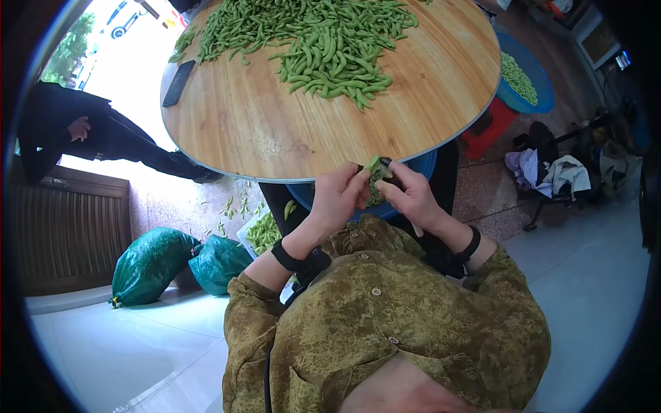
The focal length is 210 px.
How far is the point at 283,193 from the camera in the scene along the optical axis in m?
0.546

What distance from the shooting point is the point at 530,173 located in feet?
2.403

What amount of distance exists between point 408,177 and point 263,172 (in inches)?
10.33

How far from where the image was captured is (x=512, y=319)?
15.0cm

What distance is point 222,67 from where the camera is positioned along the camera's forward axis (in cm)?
43.2

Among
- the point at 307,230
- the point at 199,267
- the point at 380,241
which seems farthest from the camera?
the point at 199,267

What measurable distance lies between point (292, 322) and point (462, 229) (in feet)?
0.963

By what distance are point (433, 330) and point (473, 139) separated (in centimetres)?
116.6

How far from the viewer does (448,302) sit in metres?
0.197

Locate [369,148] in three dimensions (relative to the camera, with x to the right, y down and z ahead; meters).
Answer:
(0.064, -0.091, 0.371)

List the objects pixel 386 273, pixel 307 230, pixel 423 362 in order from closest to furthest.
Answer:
pixel 423 362
pixel 386 273
pixel 307 230

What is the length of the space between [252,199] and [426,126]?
109.9 centimetres

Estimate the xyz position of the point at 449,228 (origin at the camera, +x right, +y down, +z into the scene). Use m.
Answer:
(0.185, 0.047, 0.303)

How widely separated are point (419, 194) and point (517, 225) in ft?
4.336

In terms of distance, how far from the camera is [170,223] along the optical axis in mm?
1305

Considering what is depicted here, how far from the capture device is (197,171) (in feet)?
3.746

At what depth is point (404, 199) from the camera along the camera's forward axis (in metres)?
0.296

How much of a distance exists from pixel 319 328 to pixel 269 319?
0.358 feet

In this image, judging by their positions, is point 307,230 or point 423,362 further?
point 307,230

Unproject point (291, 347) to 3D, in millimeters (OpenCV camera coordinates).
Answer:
(-43, 149, 172)

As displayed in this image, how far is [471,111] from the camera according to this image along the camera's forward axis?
1.160 feet

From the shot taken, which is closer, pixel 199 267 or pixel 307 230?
pixel 307 230
